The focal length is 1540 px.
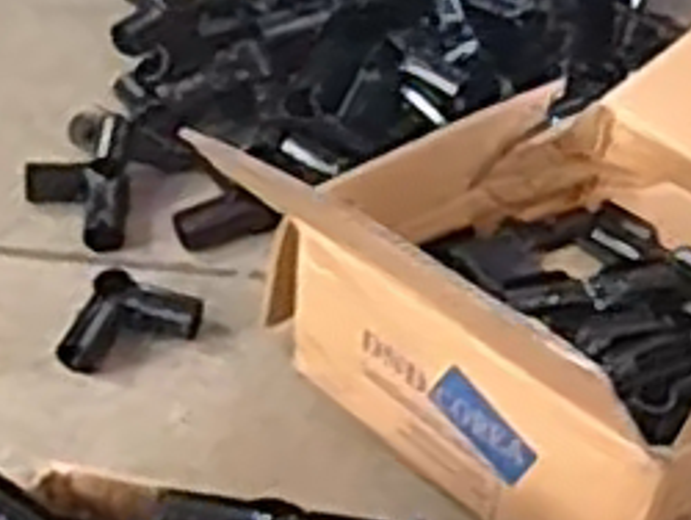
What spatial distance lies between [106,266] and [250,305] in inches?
4.41

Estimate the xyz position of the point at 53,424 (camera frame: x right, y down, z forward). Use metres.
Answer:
(-0.202, 0.115, 1.081)

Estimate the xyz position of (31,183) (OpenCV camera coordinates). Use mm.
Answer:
(-249, -60, 1241)

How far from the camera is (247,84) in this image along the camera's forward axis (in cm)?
125.9

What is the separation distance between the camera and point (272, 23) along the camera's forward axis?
1292 millimetres

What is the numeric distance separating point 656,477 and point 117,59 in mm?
701

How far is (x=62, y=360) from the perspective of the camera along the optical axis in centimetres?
111.1

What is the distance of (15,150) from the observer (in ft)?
4.197

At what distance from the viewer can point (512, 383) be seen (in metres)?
0.924

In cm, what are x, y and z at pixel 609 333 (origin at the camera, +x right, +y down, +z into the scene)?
(17.7, 4.9, 102.6)

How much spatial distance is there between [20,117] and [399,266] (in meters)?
0.481

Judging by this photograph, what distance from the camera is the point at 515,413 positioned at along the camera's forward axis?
3.032 feet

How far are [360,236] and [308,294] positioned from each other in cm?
11.2

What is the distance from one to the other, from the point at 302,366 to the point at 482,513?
18.0 centimetres

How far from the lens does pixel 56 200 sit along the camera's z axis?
1245mm

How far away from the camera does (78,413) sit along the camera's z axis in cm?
108.7

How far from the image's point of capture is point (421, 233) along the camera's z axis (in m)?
1.138
